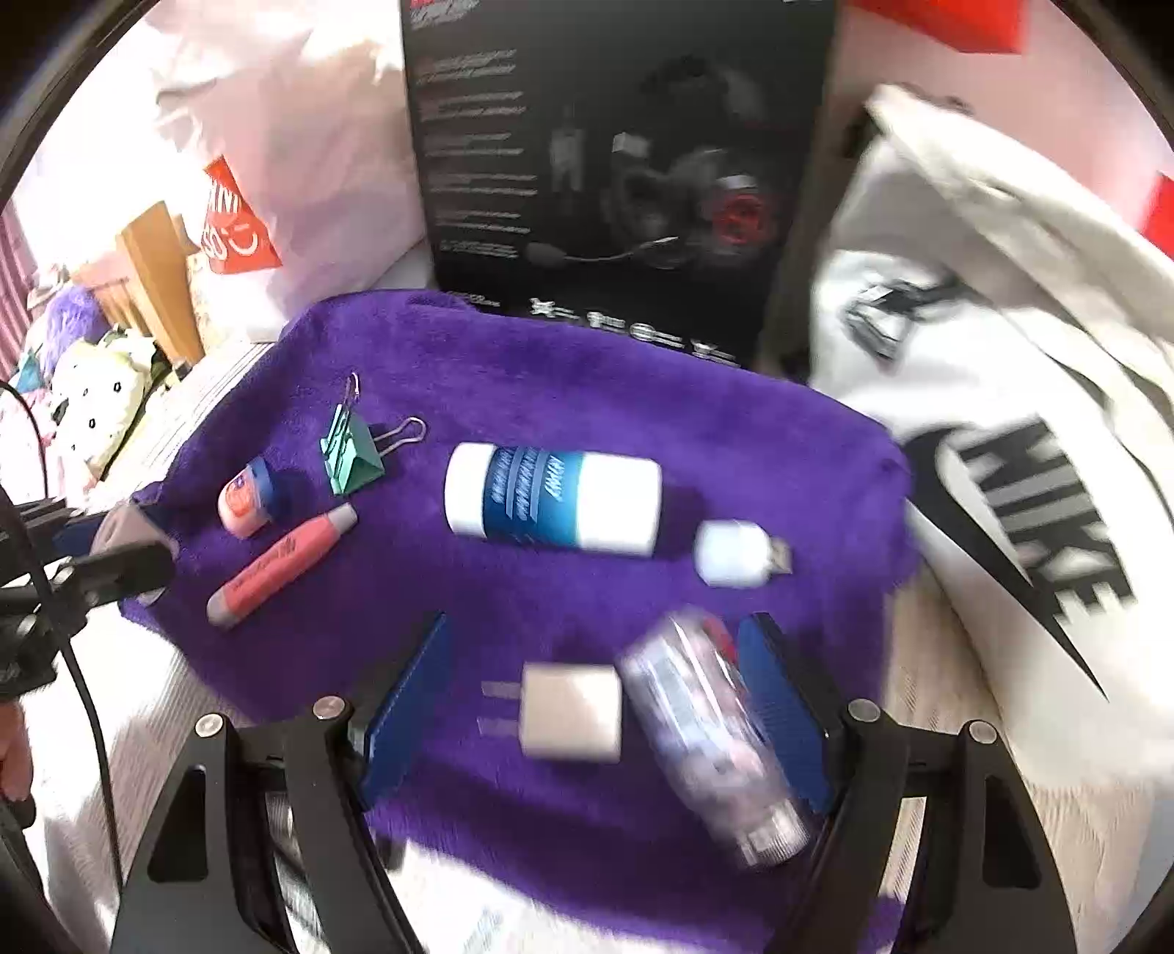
### If this photo were flipped top-to-bottom, on which side of centre would the green binder clip be: left or right?
left

### A sideways reach starts at the small white cap at pixel (738, 555) and ends at the green binder clip. Which image direction is that, right or left?
left

### A card covers exactly one half of the image, right or left. Which half must it be if the orange tin at pixel (250, 500) is showing?
right

### If a lamp at the camera lit two equally pale objects, which would get less light, the white plug adapter or the green binder clip?
the green binder clip

